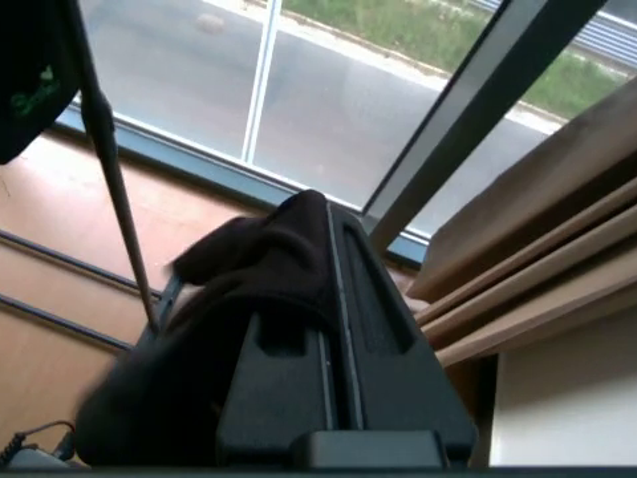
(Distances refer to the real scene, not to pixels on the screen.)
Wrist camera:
1. need distance the point at (x=410, y=86) to the point at (x=438, y=36)
Approx. 0.14 m
2. need distance the point at (x=178, y=145) to the point at (x=385, y=162)
Approx. 0.70 m
3. need distance the point at (x=157, y=195) to the point at (x=365, y=81)
Approx. 0.75 m
4. How do the point at (x=178, y=145) and the point at (x=365, y=81) compare, which is closer to the camera?
The point at (x=365, y=81)
5. Is the point at (x=385, y=162) nearer to the camera than the point at (x=410, y=86), or the other way round?
The point at (x=410, y=86)
6. Distance of the point at (x=446, y=271) from the lens?
Approx. 1.21 m
